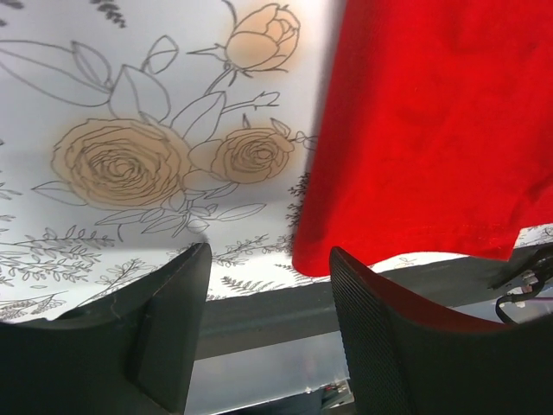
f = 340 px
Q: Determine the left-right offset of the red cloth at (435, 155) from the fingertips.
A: 2.6 inches right
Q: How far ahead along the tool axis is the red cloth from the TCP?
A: 0.7 inches
